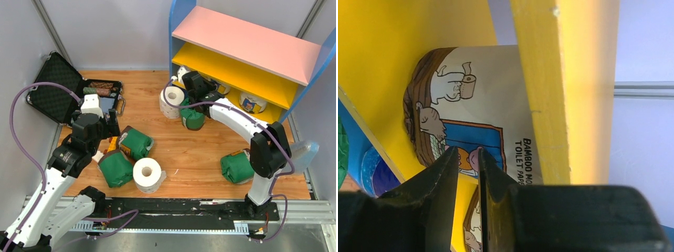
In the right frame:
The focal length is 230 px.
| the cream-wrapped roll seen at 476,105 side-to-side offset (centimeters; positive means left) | -0.6 |
